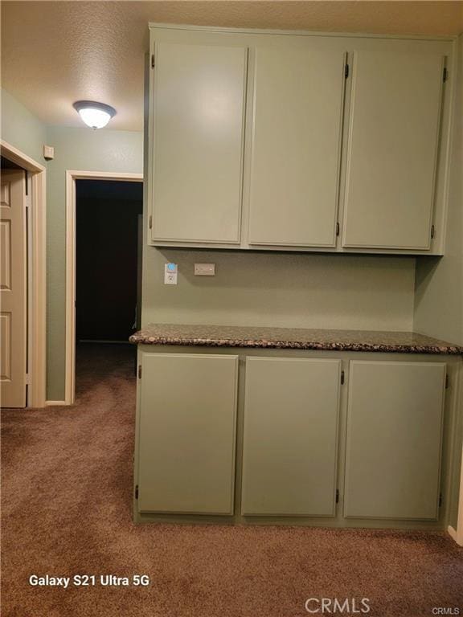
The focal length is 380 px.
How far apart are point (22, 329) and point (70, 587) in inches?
93.6

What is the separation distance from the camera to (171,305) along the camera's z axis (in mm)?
2285

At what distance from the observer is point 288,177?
1.98m

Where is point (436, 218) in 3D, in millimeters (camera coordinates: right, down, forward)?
(1092, -483, 2033)

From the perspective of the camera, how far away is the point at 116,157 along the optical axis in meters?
3.44

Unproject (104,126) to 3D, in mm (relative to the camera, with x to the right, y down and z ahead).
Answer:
(-1096, -1576, 3297)

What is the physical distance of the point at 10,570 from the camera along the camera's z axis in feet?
5.28

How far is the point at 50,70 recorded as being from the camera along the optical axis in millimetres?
2439

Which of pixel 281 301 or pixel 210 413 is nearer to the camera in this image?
pixel 210 413

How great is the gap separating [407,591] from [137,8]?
2.87m

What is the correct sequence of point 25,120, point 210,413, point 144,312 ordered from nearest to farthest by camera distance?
point 210,413
point 144,312
point 25,120

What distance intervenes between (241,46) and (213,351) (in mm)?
1550

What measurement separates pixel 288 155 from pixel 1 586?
2304 millimetres

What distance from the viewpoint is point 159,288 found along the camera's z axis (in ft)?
7.45

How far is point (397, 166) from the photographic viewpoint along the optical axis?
6.53ft

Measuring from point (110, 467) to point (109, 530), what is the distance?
64cm

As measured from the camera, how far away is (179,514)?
1928 mm

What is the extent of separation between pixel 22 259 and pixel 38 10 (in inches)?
77.3

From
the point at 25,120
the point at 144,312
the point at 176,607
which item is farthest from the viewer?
the point at 25,120

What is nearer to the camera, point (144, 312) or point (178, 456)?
point (178, 456)

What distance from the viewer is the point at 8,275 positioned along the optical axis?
3326 millimetres

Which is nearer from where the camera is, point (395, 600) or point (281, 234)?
point (395, 600)

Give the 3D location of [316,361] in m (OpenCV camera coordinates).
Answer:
(0.42, 0.26, 1.87)
